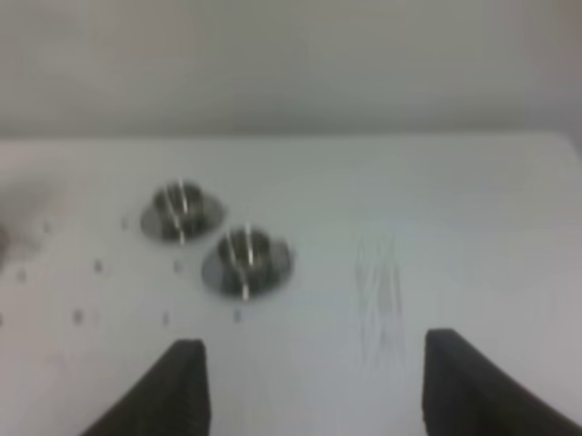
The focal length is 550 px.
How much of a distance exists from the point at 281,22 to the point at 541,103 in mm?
382

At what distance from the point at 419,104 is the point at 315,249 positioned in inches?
12.82

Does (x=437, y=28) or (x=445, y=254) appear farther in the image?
(x=437, y=28)

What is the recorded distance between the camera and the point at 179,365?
102 mm

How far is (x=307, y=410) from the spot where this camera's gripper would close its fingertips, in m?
0.349

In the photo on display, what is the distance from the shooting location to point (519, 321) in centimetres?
50.2

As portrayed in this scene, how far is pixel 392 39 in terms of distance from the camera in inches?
28.95

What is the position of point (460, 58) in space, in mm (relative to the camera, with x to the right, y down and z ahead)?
(232, -220, 746)

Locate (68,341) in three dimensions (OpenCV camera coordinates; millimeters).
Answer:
(-207, 112, 519)

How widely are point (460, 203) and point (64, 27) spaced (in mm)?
577

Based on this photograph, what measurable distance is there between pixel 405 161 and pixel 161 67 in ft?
1.216

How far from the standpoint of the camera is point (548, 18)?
27.57 inches

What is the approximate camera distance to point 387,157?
2.383ft

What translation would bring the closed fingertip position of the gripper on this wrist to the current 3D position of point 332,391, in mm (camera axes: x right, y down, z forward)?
(32, 111, 339)

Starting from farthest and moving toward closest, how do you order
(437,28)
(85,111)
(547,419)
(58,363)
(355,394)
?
(85,111), (437,28), (58,363), (355,394), (547,419)

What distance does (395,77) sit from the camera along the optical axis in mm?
773

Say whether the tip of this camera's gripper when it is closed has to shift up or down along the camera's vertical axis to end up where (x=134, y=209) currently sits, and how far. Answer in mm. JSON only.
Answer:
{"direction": "up", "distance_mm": 46}

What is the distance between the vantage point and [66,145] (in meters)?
0.809

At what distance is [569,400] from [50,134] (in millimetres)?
799

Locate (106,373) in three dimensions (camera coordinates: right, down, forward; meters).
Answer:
(-0.160, 0.134, 0.486)

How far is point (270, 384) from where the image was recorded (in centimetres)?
46.7

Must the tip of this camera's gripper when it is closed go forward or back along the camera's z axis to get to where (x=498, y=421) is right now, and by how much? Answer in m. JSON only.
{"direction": "back", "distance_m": 0.039}

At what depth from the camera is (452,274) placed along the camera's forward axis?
0.552 meters

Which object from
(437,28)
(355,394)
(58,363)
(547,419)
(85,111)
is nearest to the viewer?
(547,419)

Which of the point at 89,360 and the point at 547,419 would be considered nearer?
the point at 547,419

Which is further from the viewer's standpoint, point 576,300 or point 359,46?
point 359,46

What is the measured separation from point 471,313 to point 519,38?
407mm
